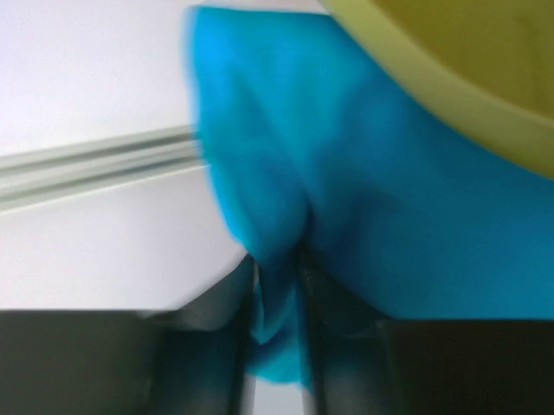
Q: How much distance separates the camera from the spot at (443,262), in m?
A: Approximately 0.149m
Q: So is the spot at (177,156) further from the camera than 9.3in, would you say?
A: Yes
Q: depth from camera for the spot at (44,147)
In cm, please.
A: Approximately 26.5cm
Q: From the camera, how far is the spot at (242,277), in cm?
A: Approximately 10.4cm
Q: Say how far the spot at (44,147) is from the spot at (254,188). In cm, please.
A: Approximately 22.2cm
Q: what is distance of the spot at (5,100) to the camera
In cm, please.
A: Approximately 22.4cm
